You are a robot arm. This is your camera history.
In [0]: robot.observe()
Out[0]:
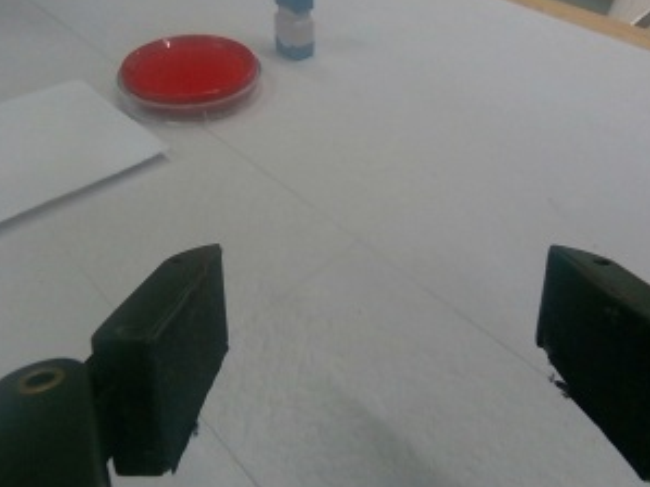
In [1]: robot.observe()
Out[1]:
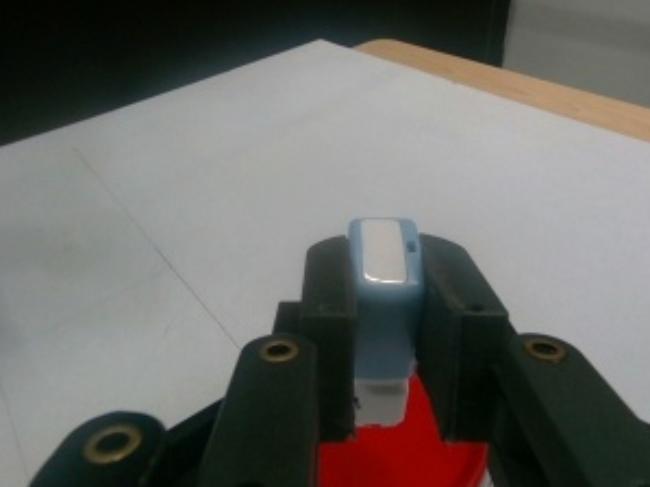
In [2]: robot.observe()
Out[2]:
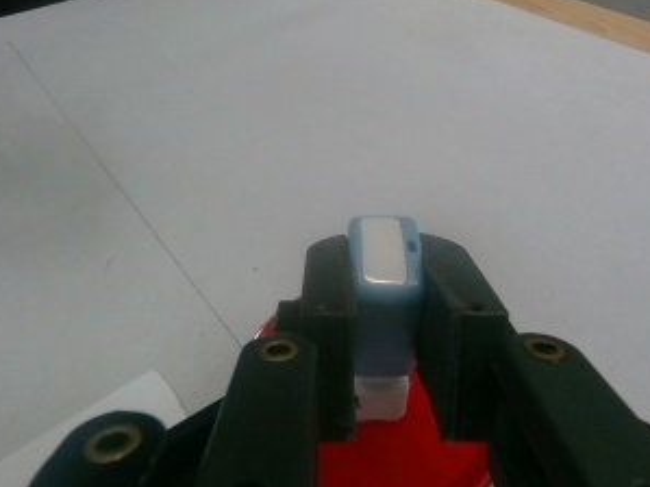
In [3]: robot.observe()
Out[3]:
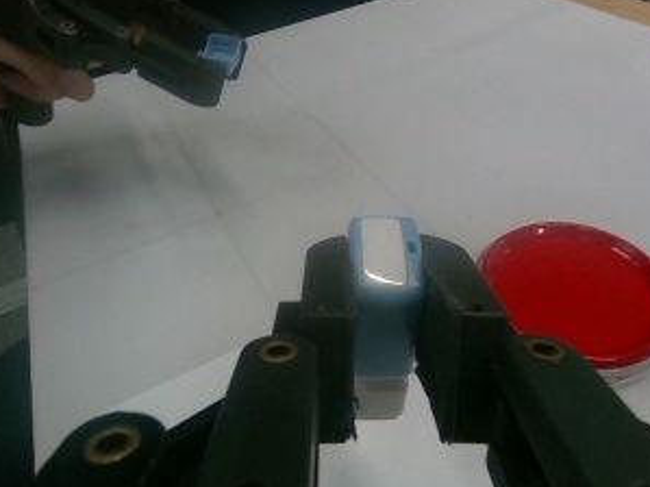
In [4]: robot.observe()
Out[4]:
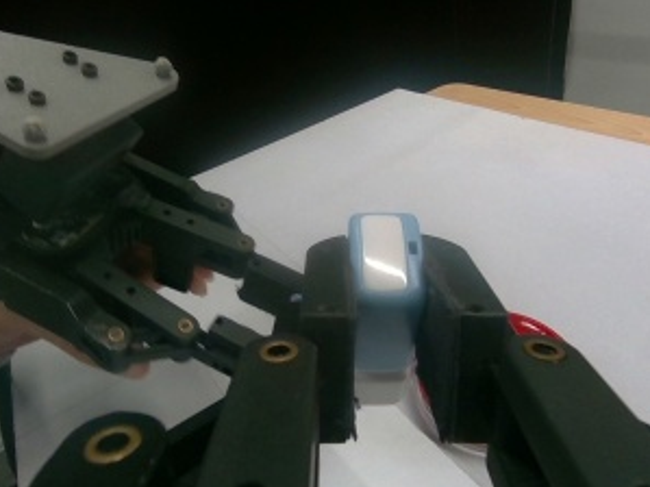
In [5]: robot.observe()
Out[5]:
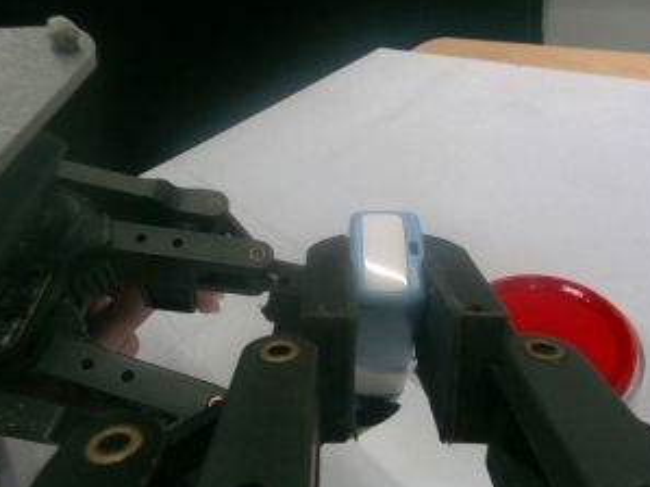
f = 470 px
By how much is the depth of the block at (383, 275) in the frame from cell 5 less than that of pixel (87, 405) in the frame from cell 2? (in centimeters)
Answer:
6.0
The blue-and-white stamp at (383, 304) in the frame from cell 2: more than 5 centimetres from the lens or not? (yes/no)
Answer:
Yes
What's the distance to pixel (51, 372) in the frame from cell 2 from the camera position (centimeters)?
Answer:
15.7
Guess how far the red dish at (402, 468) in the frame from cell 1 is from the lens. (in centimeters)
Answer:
15.5
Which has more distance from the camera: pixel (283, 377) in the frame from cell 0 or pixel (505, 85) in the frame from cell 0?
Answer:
pixel (505, 85) in the frame from cell 0
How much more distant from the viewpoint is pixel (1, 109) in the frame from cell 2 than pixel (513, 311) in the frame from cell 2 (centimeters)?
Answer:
10.8
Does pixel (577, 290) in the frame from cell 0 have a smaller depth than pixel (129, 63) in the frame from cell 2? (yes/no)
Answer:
Yes
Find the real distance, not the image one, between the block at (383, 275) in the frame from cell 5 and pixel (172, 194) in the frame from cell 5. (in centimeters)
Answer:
8.4
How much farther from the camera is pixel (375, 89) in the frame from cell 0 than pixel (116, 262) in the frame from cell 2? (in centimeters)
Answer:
10.2
